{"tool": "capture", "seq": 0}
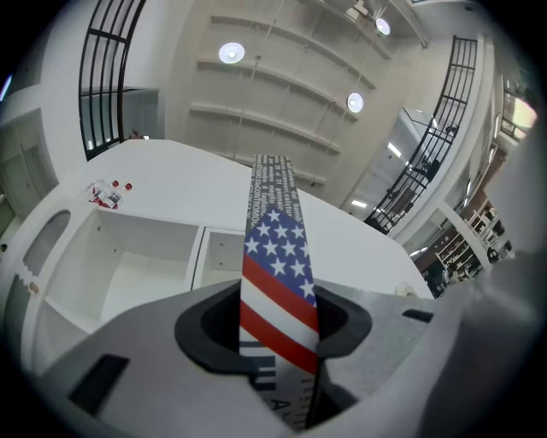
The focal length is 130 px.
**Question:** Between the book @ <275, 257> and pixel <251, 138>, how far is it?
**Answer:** 5.07m

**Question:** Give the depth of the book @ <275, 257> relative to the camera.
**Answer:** 0.09m

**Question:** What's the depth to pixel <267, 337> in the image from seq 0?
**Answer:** 0.06m

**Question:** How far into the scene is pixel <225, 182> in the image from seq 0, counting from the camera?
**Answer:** 1.02m

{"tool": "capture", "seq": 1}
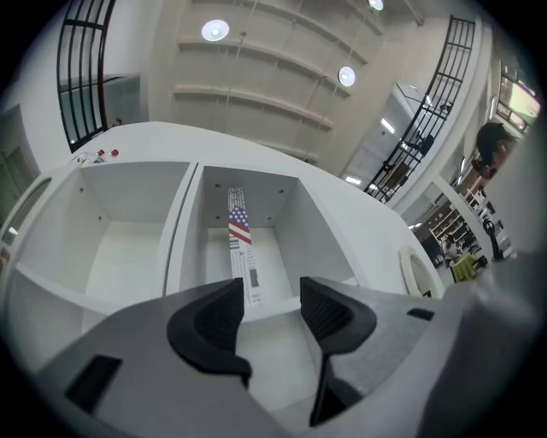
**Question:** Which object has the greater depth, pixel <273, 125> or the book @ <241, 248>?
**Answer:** pixel <273, 125>

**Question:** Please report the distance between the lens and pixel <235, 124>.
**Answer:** 3.84m

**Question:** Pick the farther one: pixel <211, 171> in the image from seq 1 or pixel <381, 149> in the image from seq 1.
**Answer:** pixel <381, 149> in the image from seq 1

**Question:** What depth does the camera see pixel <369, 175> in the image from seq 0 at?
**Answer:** 4.60m

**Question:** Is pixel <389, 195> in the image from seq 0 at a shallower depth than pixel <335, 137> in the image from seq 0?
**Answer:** yes

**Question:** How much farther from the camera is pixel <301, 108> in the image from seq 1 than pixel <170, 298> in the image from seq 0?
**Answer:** 3.85m

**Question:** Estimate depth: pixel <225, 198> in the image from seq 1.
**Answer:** 0.36m

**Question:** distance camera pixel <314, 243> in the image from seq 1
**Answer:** 0.29m

